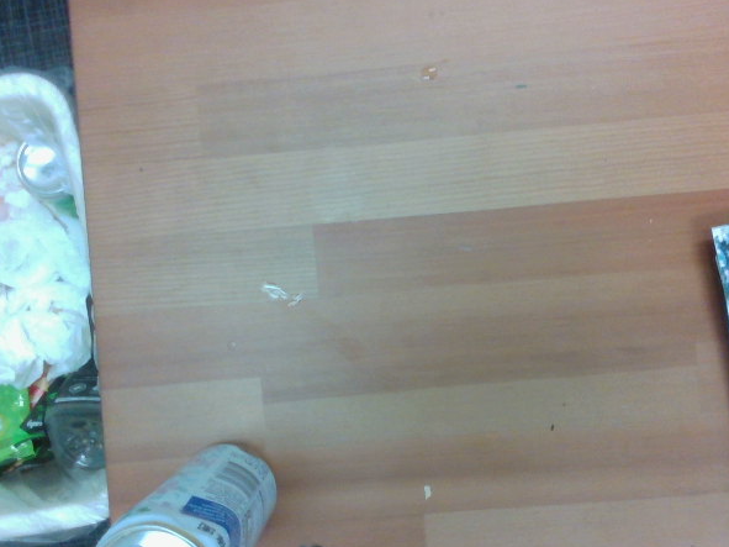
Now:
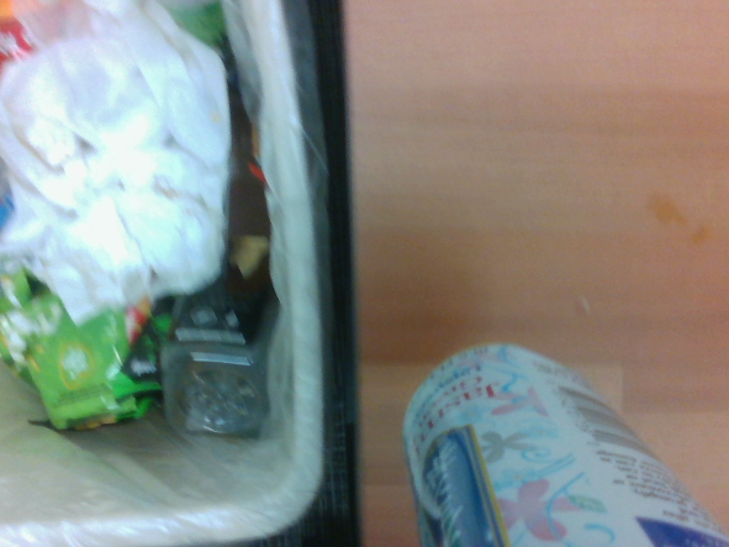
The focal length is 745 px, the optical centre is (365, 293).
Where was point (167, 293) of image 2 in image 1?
[57, 375]
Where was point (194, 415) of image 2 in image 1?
[74, 455]
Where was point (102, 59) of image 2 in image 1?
[15, 231]
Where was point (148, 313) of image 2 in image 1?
[45, 389]
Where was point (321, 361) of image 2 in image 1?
hidden
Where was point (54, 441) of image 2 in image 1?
out of view
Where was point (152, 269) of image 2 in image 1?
[44, 360]
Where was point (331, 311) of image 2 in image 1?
hidden
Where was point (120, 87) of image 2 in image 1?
[26, 247]
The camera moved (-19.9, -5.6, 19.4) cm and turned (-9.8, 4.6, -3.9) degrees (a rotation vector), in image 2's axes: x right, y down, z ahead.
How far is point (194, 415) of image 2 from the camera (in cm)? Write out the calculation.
Same point in image 1: (74, 455)
Lens distortion: small
Without the rotation = (74, 455) rotated by (9.8, -4.6, 3.9) degrees = (3, 306)
Shift in x = 3 - 194 = -191 px
Pixels from centre = 3 - 365 = -362 px
Depth = (focal length · move right - pixels from centre · move ahead) / shift = (745 · (-19.9) - (-362) · 19.4) / (-191) = (-14825.5 - (-7022.8)) / (-191) = -7802.7 / (-191) = 40.9 cm
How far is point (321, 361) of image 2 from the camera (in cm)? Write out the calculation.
Same point in image 1: hidden, so can't triangulate
Depth by eye ≈ 34.0 cm
